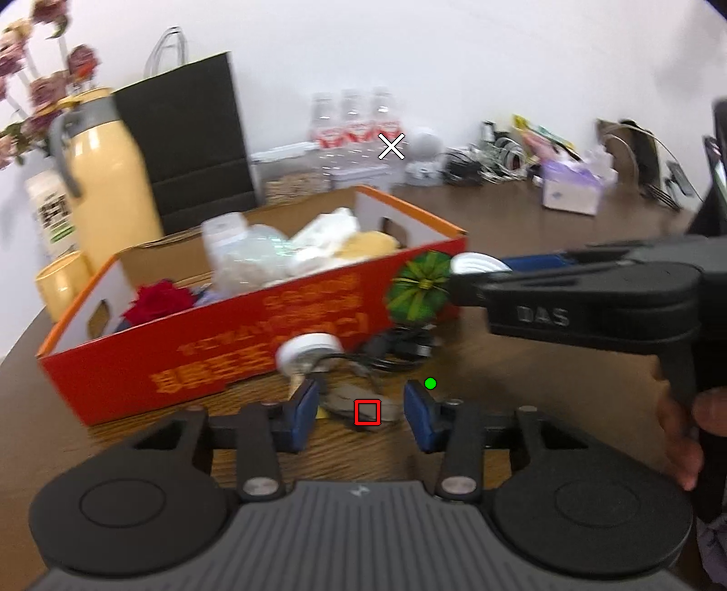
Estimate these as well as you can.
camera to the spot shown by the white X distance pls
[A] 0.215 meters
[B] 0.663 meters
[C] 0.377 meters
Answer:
[B]
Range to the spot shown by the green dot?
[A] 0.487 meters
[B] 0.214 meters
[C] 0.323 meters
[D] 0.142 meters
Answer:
[B]
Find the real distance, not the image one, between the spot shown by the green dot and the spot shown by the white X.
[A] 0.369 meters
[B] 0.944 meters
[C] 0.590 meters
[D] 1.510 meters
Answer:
[C]
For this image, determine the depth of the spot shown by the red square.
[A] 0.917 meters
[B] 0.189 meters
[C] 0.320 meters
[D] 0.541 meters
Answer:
[B]
